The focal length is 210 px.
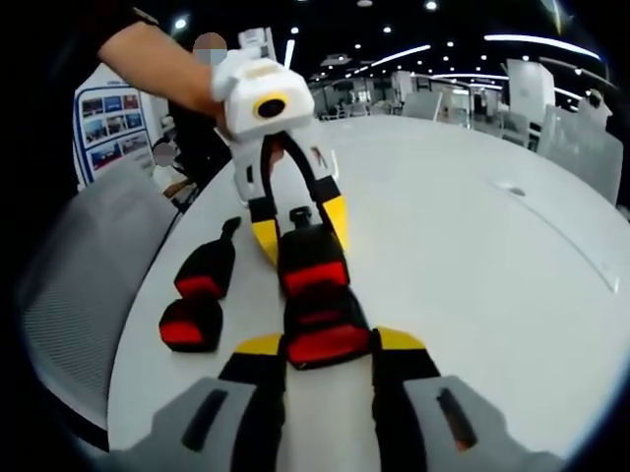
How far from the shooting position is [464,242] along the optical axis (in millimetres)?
174

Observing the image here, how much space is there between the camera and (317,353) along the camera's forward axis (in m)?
0.100

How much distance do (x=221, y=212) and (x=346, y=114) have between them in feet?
18.621

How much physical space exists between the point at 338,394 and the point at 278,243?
5.13 inches

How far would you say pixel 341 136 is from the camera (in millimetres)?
727

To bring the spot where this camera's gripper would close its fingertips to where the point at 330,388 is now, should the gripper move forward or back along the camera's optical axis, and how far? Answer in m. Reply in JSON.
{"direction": "back", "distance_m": 0.025}

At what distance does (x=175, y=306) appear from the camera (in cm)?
13.3

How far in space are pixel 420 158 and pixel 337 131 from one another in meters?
0.577

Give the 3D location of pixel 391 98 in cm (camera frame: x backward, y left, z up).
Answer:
(-491.9, -205.6, 427.1)

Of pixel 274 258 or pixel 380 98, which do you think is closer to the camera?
pixel 274 258

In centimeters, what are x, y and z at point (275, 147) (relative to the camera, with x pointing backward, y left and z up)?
(-18.5, 4.6, 9.1)

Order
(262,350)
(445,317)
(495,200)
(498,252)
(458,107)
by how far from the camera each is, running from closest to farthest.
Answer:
1. (262,350)
2. (445,317)
3. (498,252)
4. (495,200)
5. (458,107)

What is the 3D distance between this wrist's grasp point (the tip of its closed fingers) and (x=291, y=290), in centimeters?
4.1

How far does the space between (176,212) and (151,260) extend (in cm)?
14.5

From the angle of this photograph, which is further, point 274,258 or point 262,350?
point 274,258

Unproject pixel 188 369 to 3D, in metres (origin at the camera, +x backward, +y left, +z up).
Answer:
(-0.115, 0.106, -0.101)

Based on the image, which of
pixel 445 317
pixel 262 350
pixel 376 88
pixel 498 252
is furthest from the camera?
pixel 376 88

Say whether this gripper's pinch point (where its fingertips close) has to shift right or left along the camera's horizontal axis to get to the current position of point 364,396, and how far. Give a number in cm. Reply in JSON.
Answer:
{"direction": "right", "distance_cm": 2.0}

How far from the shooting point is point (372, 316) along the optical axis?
0.137m

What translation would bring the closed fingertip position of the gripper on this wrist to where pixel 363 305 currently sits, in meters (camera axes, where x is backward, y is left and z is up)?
(-0.020, -0.026, 0.015)

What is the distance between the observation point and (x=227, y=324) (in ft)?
0.491

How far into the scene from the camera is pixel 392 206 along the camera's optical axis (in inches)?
9.76

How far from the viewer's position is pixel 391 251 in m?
0.186

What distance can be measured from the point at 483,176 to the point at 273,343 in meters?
0.419

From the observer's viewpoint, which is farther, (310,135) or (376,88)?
(376,88)

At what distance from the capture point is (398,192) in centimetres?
27.8

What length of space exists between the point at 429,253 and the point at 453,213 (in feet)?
0.281
